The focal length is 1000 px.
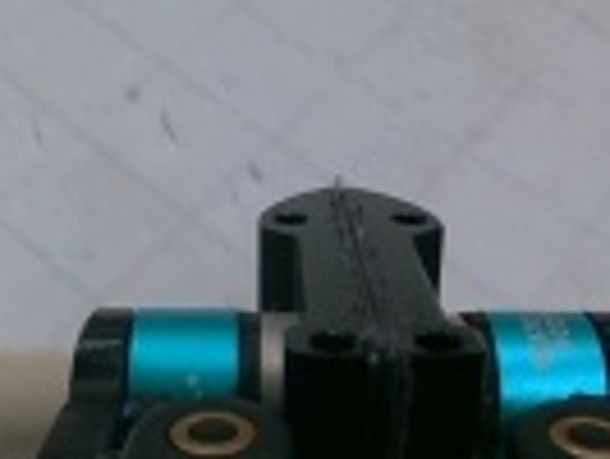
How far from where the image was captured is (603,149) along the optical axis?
0.545ft

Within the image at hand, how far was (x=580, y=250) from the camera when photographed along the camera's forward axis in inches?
6.10

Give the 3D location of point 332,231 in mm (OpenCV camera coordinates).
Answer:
(2, 0, 90)

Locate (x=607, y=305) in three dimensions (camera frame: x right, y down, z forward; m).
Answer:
(0.045, 0.011, 0.151)

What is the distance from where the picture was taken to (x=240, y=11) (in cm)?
17.6

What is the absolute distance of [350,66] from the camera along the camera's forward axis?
0.17 metres

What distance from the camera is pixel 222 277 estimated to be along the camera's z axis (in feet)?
0.48

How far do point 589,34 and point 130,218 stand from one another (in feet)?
0.29

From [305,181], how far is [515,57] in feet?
0.15

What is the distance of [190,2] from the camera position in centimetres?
17.6

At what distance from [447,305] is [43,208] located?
0.06 meters

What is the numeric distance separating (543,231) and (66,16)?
0.289 feet

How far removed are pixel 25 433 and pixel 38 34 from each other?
0.257ft

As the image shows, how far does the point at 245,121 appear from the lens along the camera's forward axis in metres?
0.16

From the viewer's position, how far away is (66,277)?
14.4 centimetres

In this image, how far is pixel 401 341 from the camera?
2.89 inches

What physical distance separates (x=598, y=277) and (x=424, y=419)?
0.287ft

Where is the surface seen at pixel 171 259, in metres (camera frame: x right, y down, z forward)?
(-0.020, 0.004, 0.148)
